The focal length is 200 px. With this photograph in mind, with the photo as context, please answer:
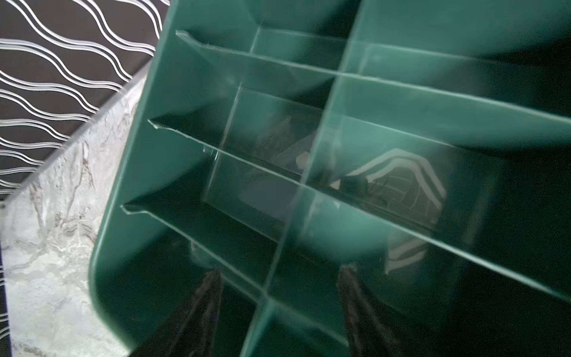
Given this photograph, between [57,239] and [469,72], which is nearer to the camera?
[469,72]

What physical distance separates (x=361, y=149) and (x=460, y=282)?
107mm

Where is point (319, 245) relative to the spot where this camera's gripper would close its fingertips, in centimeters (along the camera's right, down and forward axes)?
(3.3, 1.0, 7.6)

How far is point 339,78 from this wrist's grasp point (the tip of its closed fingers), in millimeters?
103

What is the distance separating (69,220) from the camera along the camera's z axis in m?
0.290

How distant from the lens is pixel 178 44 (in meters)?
0.146

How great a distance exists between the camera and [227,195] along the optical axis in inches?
8.05

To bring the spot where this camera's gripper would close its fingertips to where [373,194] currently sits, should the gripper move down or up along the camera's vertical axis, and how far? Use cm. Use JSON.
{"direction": "up", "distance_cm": 3.2}

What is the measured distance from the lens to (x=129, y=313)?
0.436ft

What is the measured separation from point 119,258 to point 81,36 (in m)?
0.250

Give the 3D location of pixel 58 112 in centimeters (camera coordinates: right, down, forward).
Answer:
(-33.1, -7.8, 29.7)

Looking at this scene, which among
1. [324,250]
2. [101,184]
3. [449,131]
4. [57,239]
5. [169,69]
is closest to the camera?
[449,131]

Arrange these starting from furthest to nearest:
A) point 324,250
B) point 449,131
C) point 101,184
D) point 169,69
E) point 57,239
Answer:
point 57,239 → point 101,184 → point 324,250 → point 169,69 → point 449,131

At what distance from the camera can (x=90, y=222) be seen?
27.5 cm

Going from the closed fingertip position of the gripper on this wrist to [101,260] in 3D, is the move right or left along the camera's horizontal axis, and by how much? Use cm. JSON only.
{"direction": "left", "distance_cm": 12.4}

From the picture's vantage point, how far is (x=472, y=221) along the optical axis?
5.37 inches

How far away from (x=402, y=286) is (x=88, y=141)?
41.2 centimetres

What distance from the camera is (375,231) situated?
6.21 inches

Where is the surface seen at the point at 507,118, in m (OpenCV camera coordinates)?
(0.102, -0.021, 0.090)

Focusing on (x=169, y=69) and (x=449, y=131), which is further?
(x=169, y=69)

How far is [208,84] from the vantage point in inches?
6.90

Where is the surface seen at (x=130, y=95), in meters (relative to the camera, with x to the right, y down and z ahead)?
(-0.199, -0.090, 0.266)

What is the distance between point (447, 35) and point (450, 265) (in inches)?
5.68

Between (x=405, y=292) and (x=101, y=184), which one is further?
(x=101, y=184)

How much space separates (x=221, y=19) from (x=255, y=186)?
0.137 meters

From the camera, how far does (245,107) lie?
0.206 meters

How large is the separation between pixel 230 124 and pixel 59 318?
0.355 m
